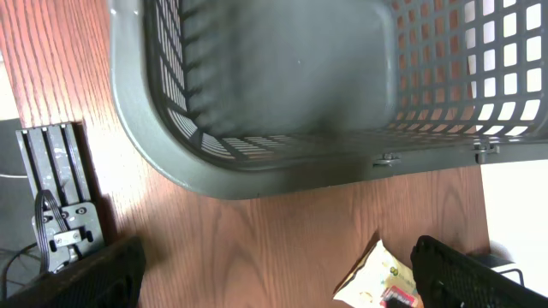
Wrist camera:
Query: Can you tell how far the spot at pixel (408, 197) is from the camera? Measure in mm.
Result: About 563 millimeters.
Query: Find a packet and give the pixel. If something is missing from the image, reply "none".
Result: (377, 278)
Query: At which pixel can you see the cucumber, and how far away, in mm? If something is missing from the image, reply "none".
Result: none
